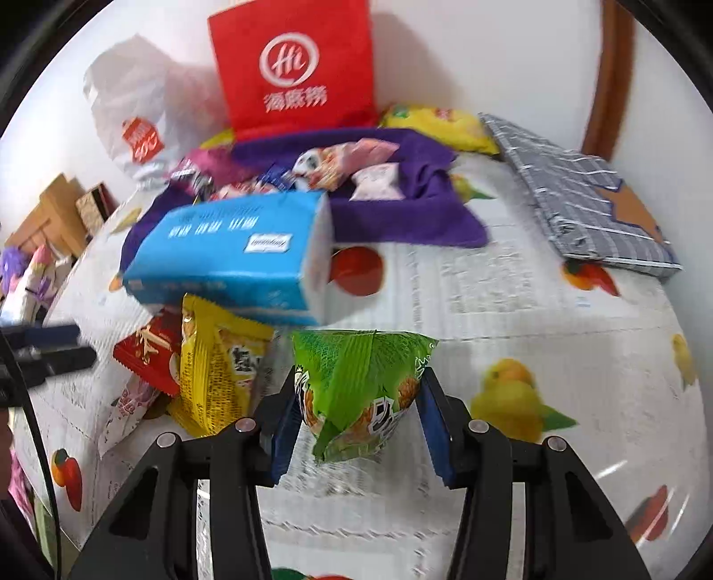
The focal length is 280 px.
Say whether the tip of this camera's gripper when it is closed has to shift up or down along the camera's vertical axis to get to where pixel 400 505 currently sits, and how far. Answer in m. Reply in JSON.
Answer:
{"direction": "down", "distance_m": 0.066}

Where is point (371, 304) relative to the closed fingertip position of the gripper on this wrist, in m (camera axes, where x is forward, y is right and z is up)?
(0.066, 0.005, 0.036)

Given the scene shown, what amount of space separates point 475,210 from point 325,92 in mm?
259

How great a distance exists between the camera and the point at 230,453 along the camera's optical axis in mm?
62

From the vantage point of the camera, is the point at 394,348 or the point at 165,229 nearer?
the point at 394,348

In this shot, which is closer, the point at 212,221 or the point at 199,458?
the point at 199,458

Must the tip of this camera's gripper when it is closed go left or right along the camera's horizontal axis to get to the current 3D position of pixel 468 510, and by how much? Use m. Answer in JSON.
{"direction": "right", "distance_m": 0.024}

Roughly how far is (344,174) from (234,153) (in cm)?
22.4

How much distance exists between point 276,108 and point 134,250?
27.8 cm

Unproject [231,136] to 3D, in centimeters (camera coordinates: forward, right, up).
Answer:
(28.3, -17.2, 21.9)

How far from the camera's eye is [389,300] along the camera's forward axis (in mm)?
196

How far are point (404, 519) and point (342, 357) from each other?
0.096m

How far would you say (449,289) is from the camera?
199 millimetres

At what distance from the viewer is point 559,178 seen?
28.0 centimetres

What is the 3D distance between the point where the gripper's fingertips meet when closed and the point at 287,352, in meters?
0.068

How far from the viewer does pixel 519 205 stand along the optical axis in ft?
0.864

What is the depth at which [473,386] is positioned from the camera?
15.3 centimetres

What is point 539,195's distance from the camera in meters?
0.229

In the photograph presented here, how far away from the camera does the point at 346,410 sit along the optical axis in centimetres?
8.3

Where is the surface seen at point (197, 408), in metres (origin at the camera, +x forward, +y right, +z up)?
(0.119, -0.087, -0.055)

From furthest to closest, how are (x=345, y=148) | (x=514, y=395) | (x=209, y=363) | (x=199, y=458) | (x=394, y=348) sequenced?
(x=345, y=148) > (x=514, y=395) > (x=209, y=363) > (x=394, y=348) > (x=199, y=458)

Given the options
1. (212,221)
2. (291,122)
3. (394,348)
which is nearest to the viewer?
(394,348)

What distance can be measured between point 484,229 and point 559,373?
0.144 m

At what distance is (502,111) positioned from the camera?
0.376 m

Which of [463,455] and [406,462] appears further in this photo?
[406,462]

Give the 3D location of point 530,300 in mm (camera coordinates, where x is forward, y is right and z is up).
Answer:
(186, 131, 2)

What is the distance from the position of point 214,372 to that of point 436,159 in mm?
313
